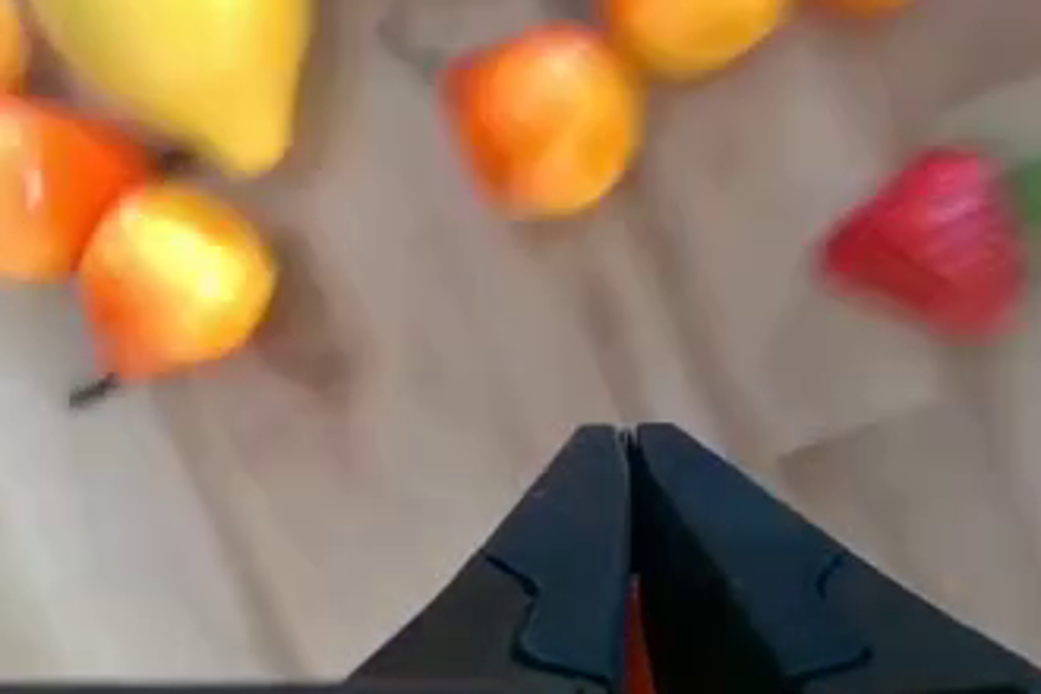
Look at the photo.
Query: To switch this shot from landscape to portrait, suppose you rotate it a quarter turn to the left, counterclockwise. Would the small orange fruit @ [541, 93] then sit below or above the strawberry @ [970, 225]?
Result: Below
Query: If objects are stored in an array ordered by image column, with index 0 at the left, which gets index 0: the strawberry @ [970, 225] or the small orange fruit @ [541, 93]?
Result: The small orange fruit
